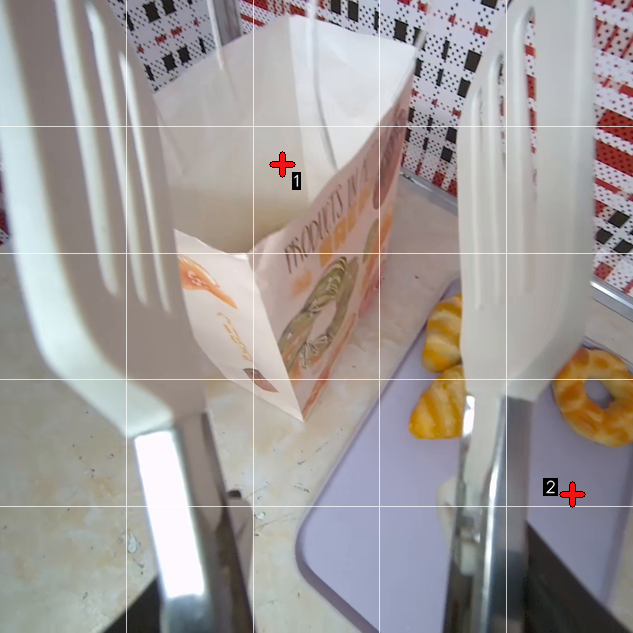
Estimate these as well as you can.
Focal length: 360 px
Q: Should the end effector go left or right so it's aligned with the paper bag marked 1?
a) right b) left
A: b
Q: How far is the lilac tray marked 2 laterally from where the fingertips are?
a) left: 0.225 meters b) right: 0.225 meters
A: b
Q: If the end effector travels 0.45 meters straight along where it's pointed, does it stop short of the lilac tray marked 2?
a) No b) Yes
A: a
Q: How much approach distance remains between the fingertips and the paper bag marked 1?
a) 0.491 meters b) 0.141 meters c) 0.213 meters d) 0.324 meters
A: d
